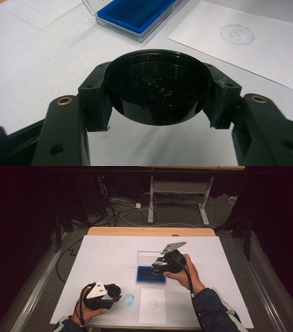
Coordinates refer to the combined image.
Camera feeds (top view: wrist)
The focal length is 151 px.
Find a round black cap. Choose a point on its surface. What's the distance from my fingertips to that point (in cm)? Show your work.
Where the fingertips would meet: at (153, 76), depth ≈ 10.8 cm
Round black cap: at (157, 90), depth ≈ 9.6 cm
Forward = object depth − fingertip depth = 9.6 − 10.8 = -1.2 cm
Right of the fingertips ≈ 0.2 cm
Down from the fingertips ≈ 1.0 cm
Total distance = √(forward² + right² + down²) = √((-1.2)² + 0.2² + 1.0²) = 1.6 cm
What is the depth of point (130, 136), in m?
0.136
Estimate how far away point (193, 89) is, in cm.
9.5
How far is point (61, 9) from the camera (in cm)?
26.8
